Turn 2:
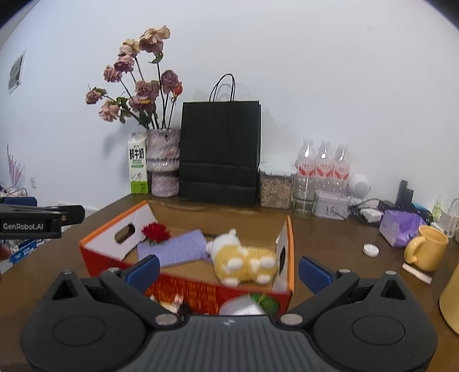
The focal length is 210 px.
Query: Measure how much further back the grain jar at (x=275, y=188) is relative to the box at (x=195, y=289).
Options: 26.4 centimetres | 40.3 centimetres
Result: 40.3 centimetres
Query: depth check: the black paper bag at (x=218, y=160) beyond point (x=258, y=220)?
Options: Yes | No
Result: Yes
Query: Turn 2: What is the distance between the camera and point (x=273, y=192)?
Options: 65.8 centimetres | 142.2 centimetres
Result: 65.8 centimetres
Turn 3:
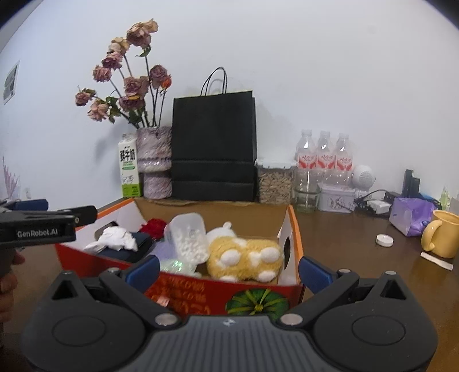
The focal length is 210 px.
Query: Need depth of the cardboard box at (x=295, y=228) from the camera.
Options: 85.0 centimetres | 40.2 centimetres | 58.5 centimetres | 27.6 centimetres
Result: 27.6 centimetres
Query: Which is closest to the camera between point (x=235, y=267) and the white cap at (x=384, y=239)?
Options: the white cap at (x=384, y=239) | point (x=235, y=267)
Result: point (x=235, y=267)
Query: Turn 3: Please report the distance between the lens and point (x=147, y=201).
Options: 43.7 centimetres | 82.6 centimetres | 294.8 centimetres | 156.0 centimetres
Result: 43.7 centimetres
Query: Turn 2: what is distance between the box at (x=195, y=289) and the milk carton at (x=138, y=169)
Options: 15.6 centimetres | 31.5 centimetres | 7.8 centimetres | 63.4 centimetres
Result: 63.4 centimetres
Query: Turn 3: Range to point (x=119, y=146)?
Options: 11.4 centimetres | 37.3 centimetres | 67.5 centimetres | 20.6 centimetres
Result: 67.5 centimetres
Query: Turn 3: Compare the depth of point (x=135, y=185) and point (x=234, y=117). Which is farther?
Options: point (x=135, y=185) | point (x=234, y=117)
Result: point (x=135, y=185)
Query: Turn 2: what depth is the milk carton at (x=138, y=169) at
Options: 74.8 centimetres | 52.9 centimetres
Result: 74.8 centimetres
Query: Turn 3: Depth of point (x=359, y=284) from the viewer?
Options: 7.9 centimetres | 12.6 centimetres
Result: 7.9 centimetres
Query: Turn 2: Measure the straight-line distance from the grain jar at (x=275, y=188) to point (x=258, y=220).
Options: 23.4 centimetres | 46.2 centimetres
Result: 23.4 centimetres
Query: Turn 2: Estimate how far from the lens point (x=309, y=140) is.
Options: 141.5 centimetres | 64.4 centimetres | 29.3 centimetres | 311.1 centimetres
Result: 64.4 centimetres
